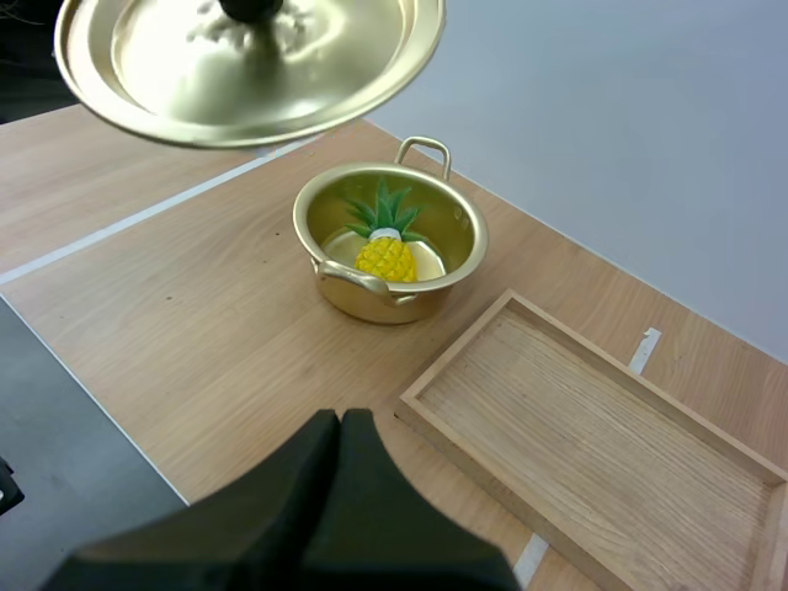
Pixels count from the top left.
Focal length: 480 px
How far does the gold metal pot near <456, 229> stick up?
Its top is 8.7 centimeters up.

